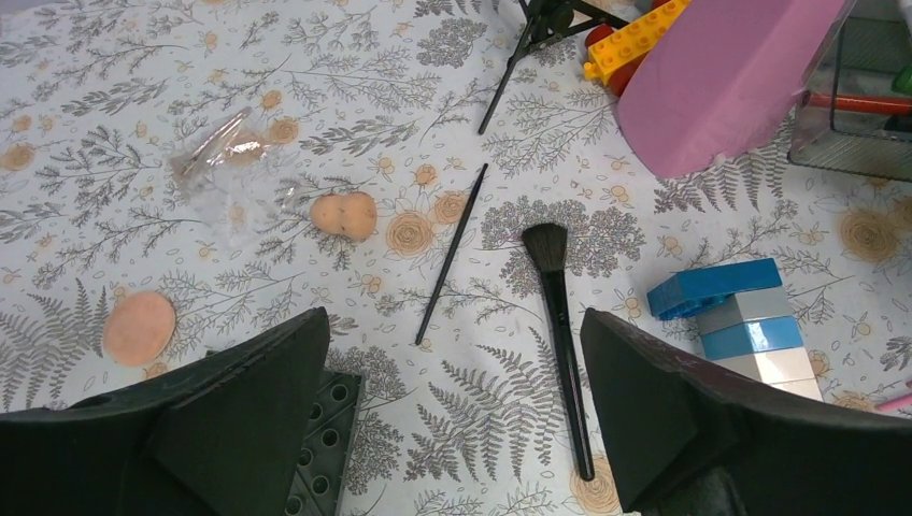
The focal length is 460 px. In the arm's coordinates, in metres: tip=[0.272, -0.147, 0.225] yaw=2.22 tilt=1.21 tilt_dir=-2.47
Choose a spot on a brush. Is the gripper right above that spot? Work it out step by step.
Brush: pixel (545, 235)
Where the gripper would land: (470, 379)
Gap right in the image ≈ 0.059 m
Gap up in the image ≈ 0.108 m
Image right, in the arm's axes = (cos(yaw), sin(yaw)) = (cos(2.22), sin(2.22)) = (-0.605, 0.797)
Image up, in the arm's axes = (-sin(yaw), cos(yaw)) = (-0.797, -0.605)
Move = gap right × image right + gap up × image up = 0.059 × (-0.605, 0.797) + 0.108 × (-0.797, -0.605) = (-0.122, -0.018) m
New position = tip + move = (0.272, -0.147) + (-0.122, -0.018) = (0.150, -0.165) m
Length of the move = √((-0.122)² + (-0.018)²) = 0.123 m
Lined up (within 0.02 m)? 0.123 ≥ 0.02, so no
